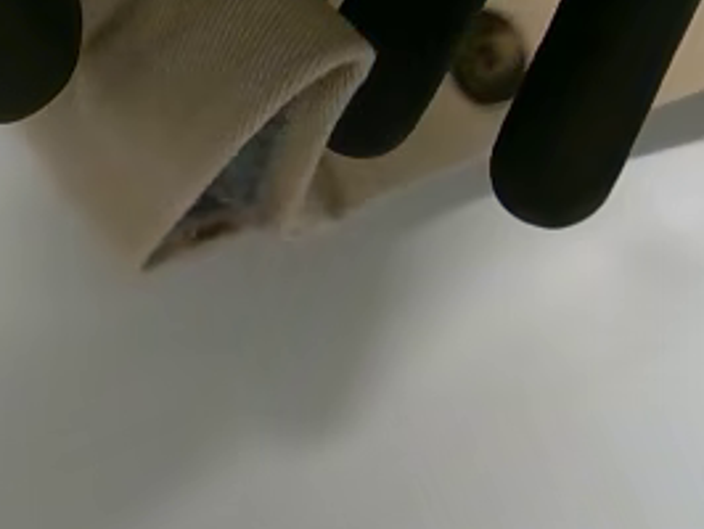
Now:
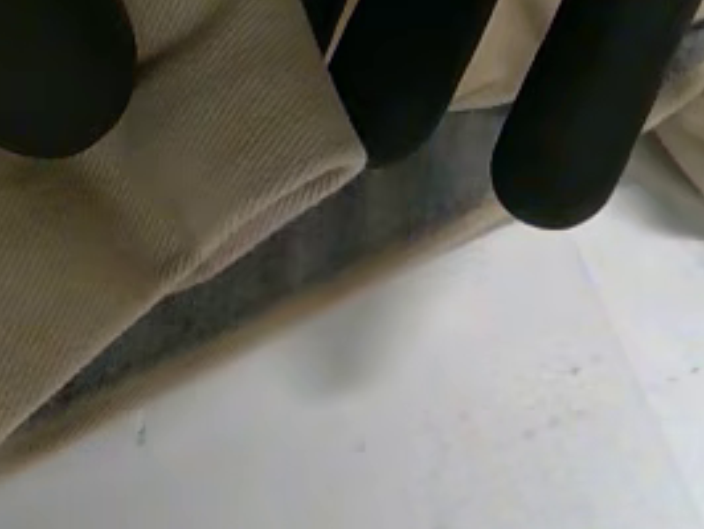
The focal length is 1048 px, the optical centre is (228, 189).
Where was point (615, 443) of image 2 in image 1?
[490, 479]
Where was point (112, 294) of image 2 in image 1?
moved
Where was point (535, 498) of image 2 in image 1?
out of view
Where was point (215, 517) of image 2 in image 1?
out of view
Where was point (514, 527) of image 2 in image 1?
out of view
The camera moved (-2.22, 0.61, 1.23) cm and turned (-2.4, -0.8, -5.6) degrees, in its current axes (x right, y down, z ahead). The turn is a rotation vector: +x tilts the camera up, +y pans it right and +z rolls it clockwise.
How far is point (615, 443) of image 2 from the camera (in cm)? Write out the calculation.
Match in image 1: (490, 479)
Lens distortion: small
With the camera's turn undone = (490, 479) rotated by (2.4, 0.8, 5.6) degrees = (475, 458)
Parallax in x = 475 − 615 = -140 px
Pixels from centre = 475 − 228 = 247 px
Depth = (focal length × move right − pixels from centre × move ahead) ÷ parallax = (1048 × (-2.22) − 247 × 1.23) ÷ (-140) = (-2326.56 − 303.81) ÷ (-140) = -2630.37 ÷ (-140) = 18.8 cm
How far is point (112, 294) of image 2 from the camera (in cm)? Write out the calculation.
Match in image 1: it moved, so can't triangulate
Estimated depth ≈ 11.2 cm
